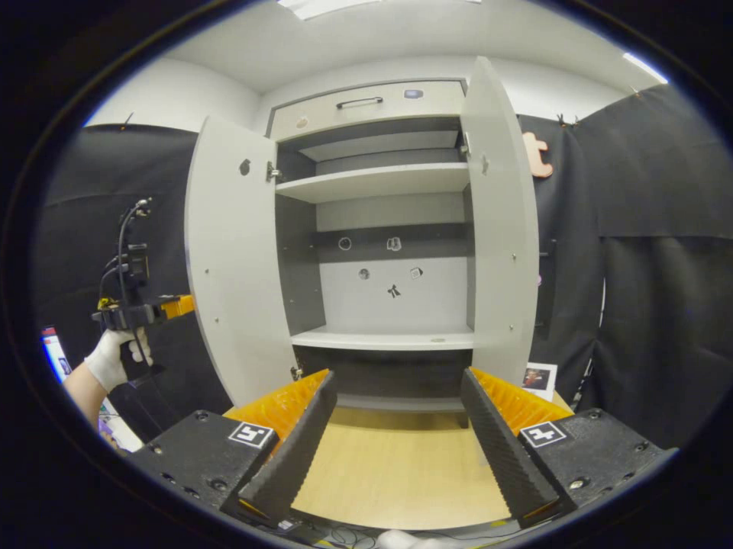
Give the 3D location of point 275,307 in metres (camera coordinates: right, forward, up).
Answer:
(-0.234, 0.589, -0.094)

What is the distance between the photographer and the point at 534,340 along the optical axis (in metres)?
0.925

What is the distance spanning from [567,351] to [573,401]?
0.472 metres

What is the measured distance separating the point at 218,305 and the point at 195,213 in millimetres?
196

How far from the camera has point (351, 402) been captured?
0.709 m

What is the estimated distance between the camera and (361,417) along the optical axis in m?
0.748

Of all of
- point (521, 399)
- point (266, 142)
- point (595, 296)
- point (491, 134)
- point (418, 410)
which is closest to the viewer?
point (521, 399)

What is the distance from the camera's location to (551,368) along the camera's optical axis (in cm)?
62.2

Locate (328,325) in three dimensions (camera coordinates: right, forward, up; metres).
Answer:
(-0.142, 0.875, -0.213)

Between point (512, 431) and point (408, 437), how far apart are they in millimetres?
758

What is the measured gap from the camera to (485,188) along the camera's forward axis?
36.0 cm

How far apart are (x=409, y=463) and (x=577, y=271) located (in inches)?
44.48

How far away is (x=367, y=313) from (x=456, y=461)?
2.133 ft

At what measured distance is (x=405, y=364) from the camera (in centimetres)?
79.9

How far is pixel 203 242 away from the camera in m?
0.362

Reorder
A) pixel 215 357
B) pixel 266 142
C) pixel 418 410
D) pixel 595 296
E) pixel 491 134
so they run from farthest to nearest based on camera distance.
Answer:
pixel 595 296, pixel 418 410, pixel 266 142, pixel 215 357, pixel 491 134

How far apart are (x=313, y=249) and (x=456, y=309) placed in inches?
21.68

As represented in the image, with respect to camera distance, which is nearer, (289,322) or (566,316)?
(289,322)

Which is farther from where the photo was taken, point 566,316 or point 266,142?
point 566,316

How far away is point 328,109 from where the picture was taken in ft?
1.622

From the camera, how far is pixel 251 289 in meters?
0.501

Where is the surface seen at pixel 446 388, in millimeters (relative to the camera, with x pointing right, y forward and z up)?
(258, 705, -435)

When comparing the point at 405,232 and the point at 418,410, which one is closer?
the point at 418,410
